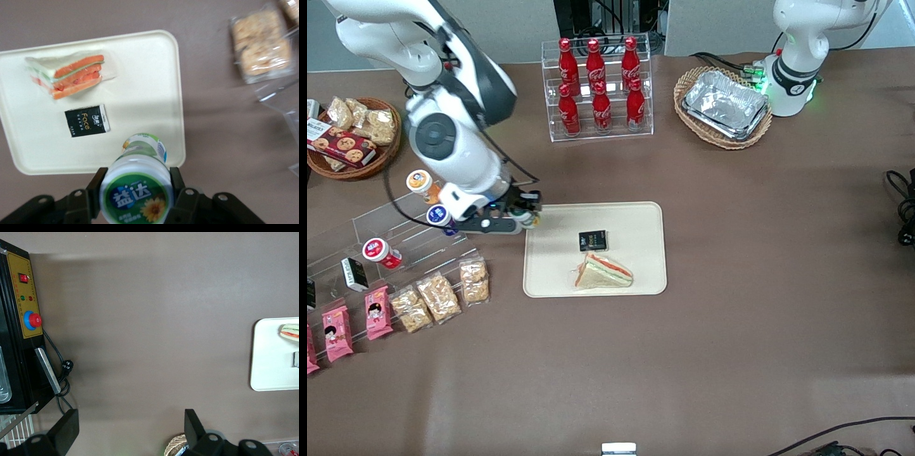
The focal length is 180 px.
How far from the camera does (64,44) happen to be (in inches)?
13.15

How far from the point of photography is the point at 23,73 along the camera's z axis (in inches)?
14.26

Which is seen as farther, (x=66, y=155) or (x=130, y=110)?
(x=66, y=155)

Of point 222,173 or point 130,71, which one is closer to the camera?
point 130,71

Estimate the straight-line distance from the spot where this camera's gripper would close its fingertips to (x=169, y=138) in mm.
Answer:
210

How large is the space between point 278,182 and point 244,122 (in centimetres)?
14.7

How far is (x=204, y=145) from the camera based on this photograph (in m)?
0.358

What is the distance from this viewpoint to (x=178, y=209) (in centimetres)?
8.3

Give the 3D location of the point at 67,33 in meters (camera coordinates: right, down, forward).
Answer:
(-0.158, -0.148, 0.337)

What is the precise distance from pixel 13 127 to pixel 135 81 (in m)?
0.293

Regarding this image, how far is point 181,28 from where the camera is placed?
314 mm

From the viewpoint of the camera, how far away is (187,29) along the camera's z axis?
0.313 m

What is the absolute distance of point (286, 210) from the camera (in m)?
0.372

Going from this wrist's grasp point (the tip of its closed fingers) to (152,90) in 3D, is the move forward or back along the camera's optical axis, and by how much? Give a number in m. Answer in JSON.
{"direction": "forward", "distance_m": 0.187}

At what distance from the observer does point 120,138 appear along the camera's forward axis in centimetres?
37.1

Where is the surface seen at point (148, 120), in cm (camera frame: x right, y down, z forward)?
(-0.6, 1.6, 35.6)

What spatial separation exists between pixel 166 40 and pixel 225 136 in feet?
0.694

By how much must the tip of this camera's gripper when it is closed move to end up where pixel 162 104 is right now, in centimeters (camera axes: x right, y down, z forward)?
(3.1, -6.9, 19.1)

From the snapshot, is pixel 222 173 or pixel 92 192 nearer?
pixel 92 192

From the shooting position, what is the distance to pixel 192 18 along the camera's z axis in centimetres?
30.9

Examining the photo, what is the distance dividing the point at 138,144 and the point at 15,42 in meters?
0.352

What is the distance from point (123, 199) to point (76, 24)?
32.6 cm

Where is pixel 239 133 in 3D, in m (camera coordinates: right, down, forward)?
(0.170, 0.042, 0.345)

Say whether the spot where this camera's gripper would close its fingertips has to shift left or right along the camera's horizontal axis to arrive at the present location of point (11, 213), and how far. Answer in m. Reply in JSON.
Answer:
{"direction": "left", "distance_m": 0.060}

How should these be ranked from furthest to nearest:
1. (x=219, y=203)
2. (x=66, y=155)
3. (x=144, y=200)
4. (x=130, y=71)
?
(x=66, y=155), (x=130, y=71), (x=144, y=200), (x=219, y=203)

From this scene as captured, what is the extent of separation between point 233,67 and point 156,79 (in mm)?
139

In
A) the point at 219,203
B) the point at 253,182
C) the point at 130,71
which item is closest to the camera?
the point at 219,203
